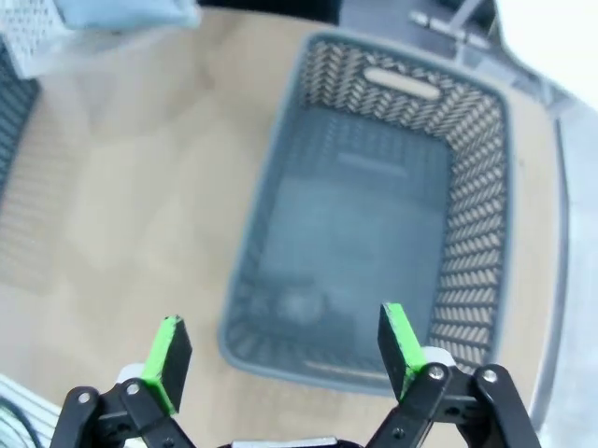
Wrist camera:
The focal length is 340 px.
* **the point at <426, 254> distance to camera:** 37.3 cm
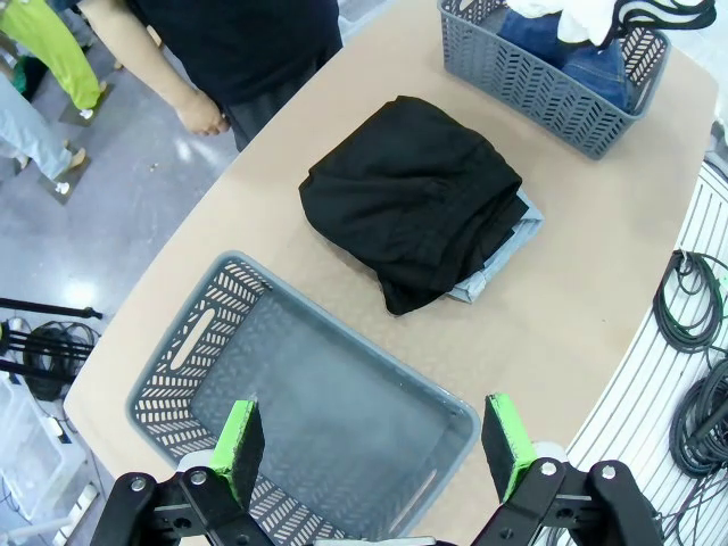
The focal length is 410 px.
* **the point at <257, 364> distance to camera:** 49.4 cm
